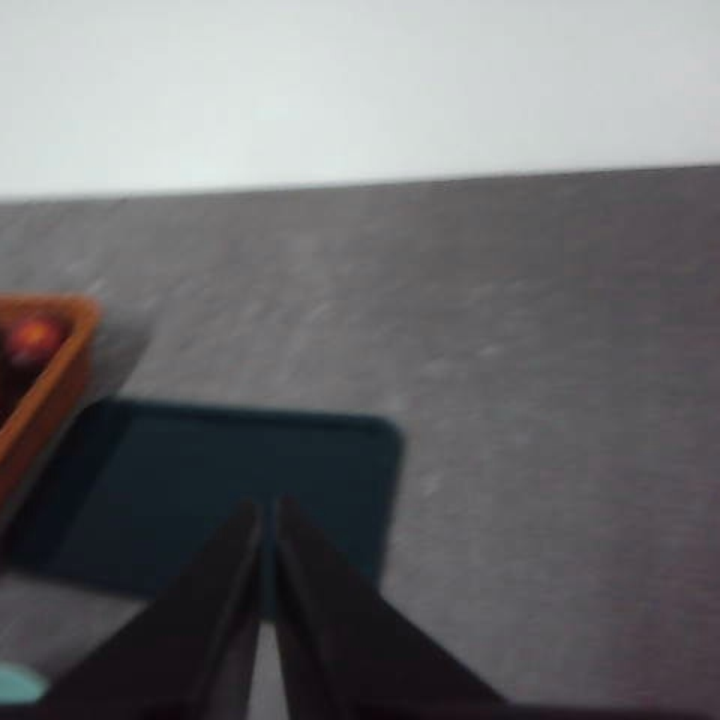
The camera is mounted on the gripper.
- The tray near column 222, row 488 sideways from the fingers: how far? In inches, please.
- left 1 inch
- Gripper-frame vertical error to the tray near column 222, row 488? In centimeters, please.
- down 19 centimeters
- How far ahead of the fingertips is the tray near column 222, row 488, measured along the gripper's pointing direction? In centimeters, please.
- 31 centimeters
